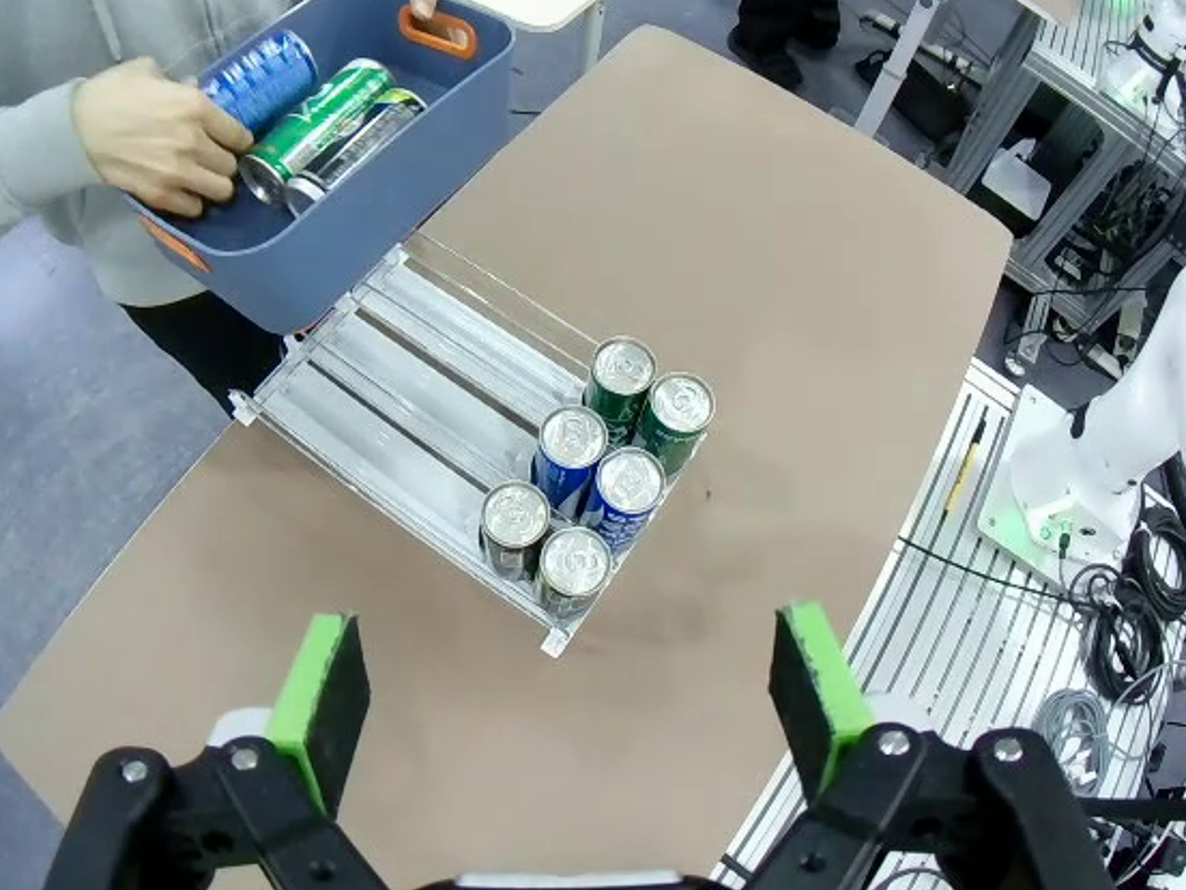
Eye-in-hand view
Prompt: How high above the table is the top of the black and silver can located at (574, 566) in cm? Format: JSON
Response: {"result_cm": 12.9}

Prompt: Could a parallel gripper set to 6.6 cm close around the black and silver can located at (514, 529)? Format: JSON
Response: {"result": true}

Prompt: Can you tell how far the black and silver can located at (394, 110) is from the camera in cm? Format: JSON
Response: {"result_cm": 55.6}

